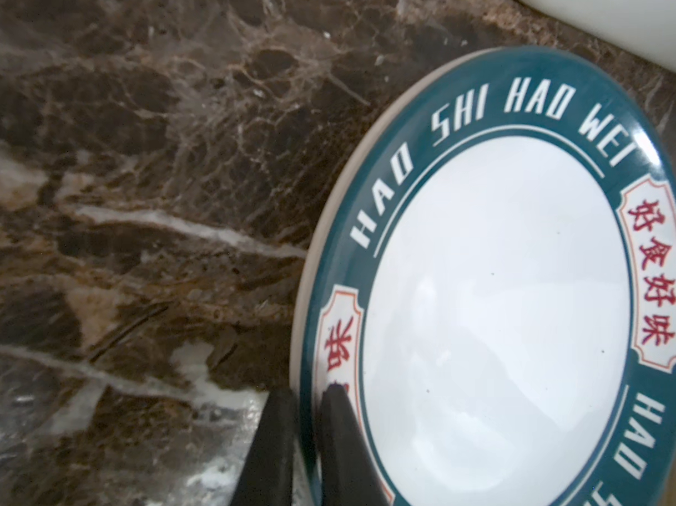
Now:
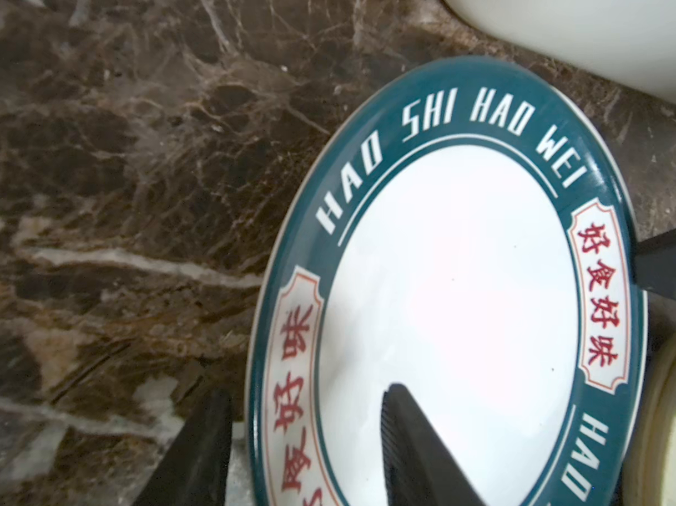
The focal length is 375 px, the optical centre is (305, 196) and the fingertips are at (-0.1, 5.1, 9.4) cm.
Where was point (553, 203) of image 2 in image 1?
[600, 183]
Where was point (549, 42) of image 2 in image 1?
[598, 17]
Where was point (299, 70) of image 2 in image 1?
[342, 37]
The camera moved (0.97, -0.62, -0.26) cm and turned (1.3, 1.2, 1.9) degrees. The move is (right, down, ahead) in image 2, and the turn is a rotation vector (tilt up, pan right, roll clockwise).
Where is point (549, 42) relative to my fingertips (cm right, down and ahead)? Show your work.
In image 1: (598, 17)
Lens distortion: small
Without the rotation = (598, 17) rotated by (-1.3, -1.2, -1.9) degrees = (577, 21)
Parallax in x = 577 - 549 = 28 px
Pixels from centre = 577 - 305 = 272 px
Depth = (focal length * move right - pixels from centre * move ahead) / parallax = (375 * 0.97 - 272 * (-0.26)) / 28 = (363.75 - (-70.72)) / 28 = 434.47 / 28 = 15.5 cm
Right of the camera ~ 10.1 cm
Down from the camera ~ -6.0 cm
From the fingertips = (right, down, depth) - fingertips = (10.1, -6.0, 15.5) - (-0.1, 5.1, 9.4) = (10.2, -11.1, 6.1) cm
Would closing now pinch that exact spot? no
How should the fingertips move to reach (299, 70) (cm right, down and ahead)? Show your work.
In image 1: (342, 37)
Lens distortion: small
Without the rotation = (342, 37) rotated by (-1.3, -1.2, -1.9) degrees = (329, 46)
Parallax in x = 329 - 299 = 30 px
Pixels from centre = 329 - 305 = 24 px
Depth = (focal length * move right - pixels from centre * move ahead) / parallax = (375 * 0.97 - 24 * (-0.26)) / 30 = (363.75 - (-6.24)) / 30 = 369.99 / 30 = 12.3 cm
Right of the camera ~ -0.2 cm
Down from the camera ~ -3.9 cm
From the fingertips = (right, down, depth) - fingertips = (-0.2, -3.9, 12.3) - (-0.1, 5.1, 9.4) = (-0.1, -9.0, 2.9) cm
Would closing now pinch that exact spot? no
